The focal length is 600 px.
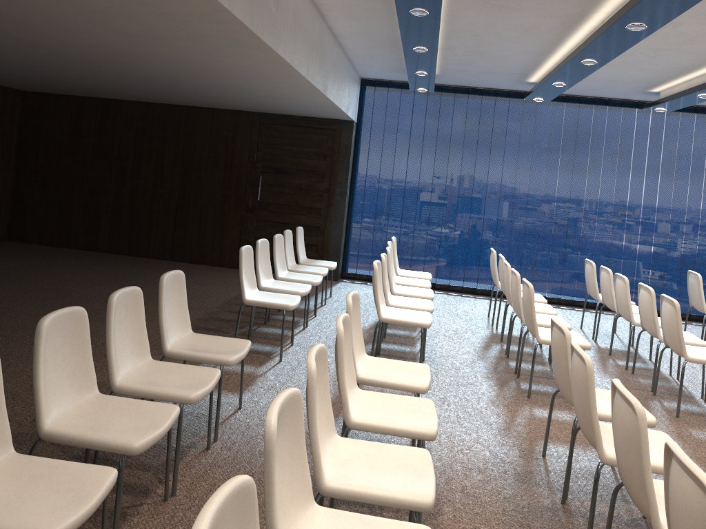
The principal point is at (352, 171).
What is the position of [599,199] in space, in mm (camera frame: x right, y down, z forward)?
(3647, 417, 8940)

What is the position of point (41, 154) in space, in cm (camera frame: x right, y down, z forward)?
(-504, -27, 978)

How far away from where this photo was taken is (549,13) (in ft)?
16.8

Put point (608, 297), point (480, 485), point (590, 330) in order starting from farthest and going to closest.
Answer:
point (590, 330) > point (608, 297) > point (480, 485)

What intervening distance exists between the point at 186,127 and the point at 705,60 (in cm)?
706

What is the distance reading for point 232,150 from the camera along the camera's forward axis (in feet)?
30.8

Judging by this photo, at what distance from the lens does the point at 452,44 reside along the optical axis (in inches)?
259

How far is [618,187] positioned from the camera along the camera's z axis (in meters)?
8.92

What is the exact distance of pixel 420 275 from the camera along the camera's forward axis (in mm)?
7656

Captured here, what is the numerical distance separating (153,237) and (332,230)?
285 cm

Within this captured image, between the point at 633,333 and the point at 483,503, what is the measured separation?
456cm

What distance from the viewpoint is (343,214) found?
9194 millimetres

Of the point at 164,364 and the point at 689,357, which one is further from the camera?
the point at 689,357

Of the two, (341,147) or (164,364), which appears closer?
(164,364)

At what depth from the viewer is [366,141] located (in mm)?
9408

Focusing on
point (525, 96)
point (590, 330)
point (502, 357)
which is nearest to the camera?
point (502, 357)

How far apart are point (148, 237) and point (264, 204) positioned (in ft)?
6.34

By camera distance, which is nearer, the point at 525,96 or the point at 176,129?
the point at 525,96

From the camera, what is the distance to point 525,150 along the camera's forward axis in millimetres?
9102

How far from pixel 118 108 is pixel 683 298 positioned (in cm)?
905

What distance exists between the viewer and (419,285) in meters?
6.80

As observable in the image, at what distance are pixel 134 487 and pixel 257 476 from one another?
61 cm

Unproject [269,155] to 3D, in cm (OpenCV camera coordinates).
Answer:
(-130, -25, 939)
